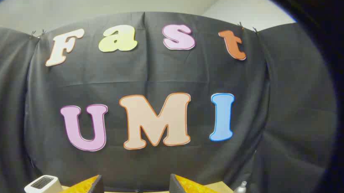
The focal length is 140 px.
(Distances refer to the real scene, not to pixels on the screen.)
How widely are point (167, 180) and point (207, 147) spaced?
1.083ft

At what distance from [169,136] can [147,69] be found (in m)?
0.422

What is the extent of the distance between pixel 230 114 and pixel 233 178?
1.754ft

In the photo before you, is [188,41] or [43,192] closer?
[43,192]

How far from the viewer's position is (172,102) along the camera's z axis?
708mm

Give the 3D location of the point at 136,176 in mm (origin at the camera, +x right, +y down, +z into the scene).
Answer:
(-180, 513, 633)

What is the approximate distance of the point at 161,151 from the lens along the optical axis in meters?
0.675

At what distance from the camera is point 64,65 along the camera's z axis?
2.076 ft

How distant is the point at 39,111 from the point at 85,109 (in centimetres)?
35.7

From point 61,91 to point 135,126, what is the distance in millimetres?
500

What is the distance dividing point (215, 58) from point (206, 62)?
80mm

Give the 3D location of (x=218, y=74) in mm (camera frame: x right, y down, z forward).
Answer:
(278, -161, 789)

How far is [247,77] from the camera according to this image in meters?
0.839

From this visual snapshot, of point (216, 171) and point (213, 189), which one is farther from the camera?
point (216, 171)

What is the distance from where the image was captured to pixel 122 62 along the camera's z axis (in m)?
0.696

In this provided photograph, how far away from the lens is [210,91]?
764 millimetres

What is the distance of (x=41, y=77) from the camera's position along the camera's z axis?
1.936 ft

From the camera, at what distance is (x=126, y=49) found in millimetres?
713

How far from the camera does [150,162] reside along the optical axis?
2.157ft

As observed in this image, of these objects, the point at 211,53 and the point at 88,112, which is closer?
the point at 88,112

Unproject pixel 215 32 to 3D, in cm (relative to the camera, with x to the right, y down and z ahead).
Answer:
(33.3, -53.1, 84.0)
